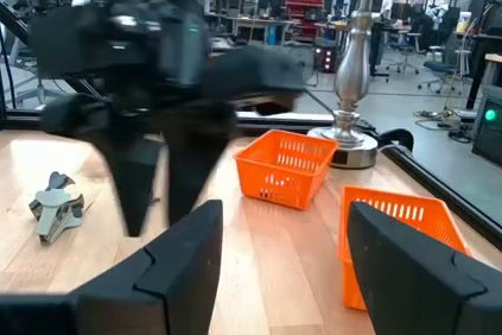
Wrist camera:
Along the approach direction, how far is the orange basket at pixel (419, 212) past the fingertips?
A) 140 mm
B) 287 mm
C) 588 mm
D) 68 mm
B) 287 mm
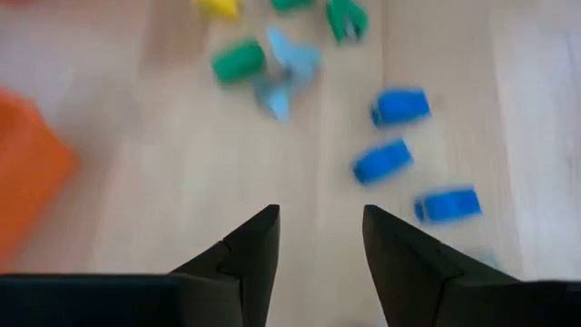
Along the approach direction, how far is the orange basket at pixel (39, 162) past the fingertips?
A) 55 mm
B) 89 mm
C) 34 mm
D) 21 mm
A) 55 mm
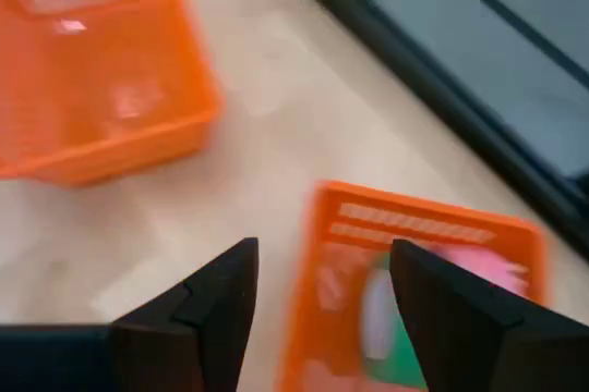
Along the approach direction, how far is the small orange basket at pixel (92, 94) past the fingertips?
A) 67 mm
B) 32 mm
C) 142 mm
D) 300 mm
C) 142 mm
